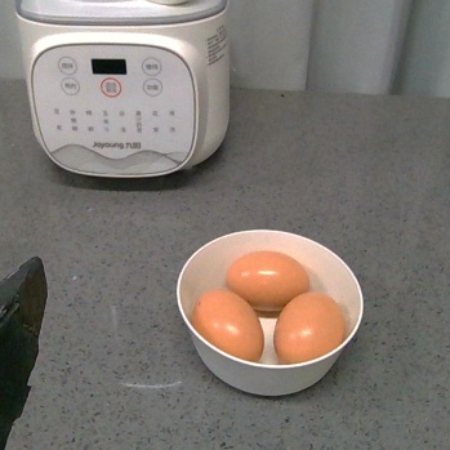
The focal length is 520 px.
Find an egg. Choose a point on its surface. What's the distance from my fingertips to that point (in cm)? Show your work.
Where the fingertips would meet: pixel (245, 271), depth ≈ 10.0 cm
Egg: pixel (225, 320), depth ≈ 31.3 cm
Ahead = object depth - fingertip depth = 31.3 - 10.0 = 21.3 cm
Right of the fingertips ≈ 0.4 cm
Down from the fingertips ≈ 7.8 cm
Distance = sqrt(ahead^2 + right^2 + down^2) = sqrt(21.3^2 + 0.4^2 + 7.8^2) = 22.7 cm
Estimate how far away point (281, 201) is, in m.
0.49
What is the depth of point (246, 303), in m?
0.35
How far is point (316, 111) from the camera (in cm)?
65.8
